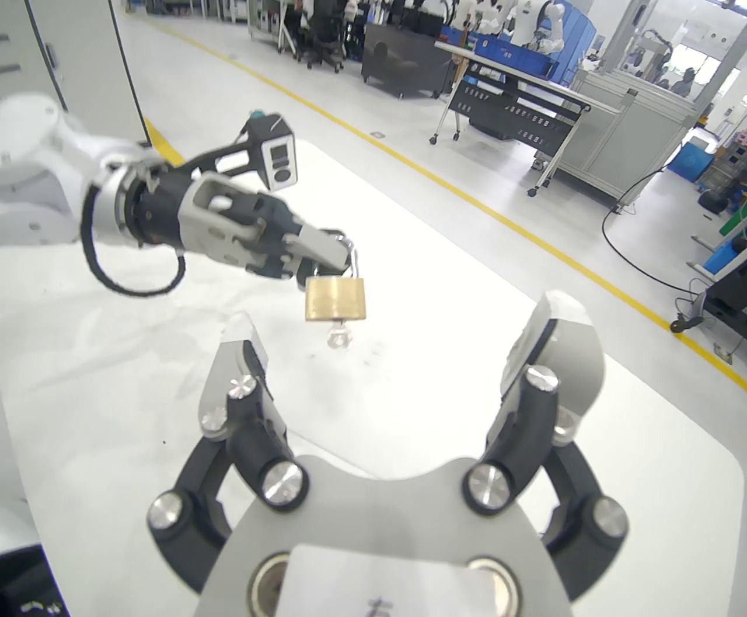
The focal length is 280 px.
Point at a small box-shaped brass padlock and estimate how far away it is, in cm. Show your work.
Pixel: (333, 298)
Opposite edges: (306, 280), (363, 280)
Size in pixels = 363 − 306 = 57 px
Real size ≈ 4.2 cm
Depth = focal length × real size / size in pixels = 280 × 4.2 / 57 = 20.6 cm
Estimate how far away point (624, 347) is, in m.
1.412
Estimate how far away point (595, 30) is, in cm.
375.4
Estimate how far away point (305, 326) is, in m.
0.345
